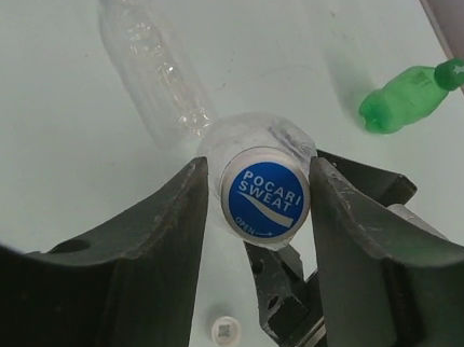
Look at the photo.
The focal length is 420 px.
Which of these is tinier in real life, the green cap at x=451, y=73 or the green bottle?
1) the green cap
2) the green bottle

1) the green cap

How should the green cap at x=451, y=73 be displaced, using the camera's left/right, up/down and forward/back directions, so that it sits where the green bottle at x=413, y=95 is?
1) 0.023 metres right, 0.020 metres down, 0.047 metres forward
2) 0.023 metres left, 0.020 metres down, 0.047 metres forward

2) 0.023 metres left, 0.020 metres down, 0.047 metres forward

